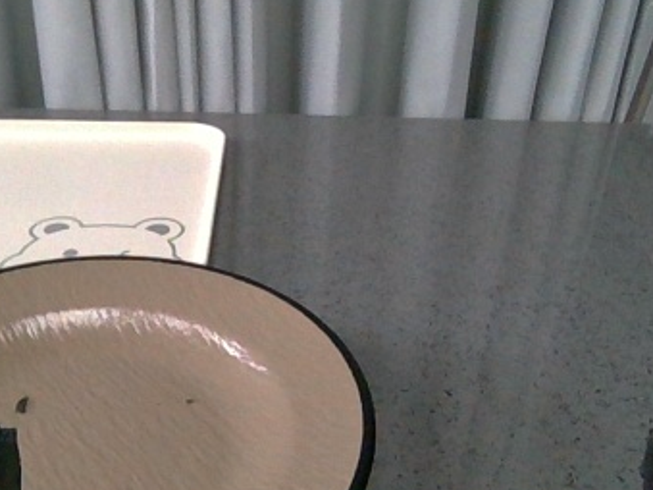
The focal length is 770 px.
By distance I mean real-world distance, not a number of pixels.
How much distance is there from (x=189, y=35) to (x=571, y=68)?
0.349 metres

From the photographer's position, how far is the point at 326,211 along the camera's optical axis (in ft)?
1.767

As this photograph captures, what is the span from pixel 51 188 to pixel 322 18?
0.295 m

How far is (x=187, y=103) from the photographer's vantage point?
0.717 meters

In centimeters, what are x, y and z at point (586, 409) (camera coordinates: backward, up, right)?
(-36.5, -7.7, 12.0)

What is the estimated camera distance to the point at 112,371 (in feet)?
1.070

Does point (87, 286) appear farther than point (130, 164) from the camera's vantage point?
No

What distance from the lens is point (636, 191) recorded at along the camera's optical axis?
0.596 m

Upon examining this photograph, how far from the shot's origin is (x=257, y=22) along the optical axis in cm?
68.2

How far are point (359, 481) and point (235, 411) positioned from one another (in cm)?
7.8

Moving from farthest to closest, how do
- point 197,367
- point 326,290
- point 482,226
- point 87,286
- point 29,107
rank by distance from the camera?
1. point 29,107
2. point 482,226
3. point 326,290
4. point 87,286
5. point 197,367

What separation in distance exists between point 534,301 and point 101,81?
0.453 meters

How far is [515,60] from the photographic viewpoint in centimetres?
72.8

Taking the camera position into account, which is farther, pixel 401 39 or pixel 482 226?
pixel 401 39

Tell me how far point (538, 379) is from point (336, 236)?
0.565 feet

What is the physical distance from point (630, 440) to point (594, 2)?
0.469m

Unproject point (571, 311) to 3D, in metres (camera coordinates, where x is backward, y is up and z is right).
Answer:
(-0.440, -0.037, 0.135)

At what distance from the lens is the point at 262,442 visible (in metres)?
0.290

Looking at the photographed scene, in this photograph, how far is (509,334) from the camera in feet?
1.366

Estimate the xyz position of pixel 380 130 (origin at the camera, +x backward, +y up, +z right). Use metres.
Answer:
(-0.694, 0.101, 0.046)

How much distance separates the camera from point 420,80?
0.735 m

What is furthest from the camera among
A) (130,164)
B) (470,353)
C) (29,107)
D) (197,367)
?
(29,107)

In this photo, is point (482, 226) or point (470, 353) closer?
point (470, 353)
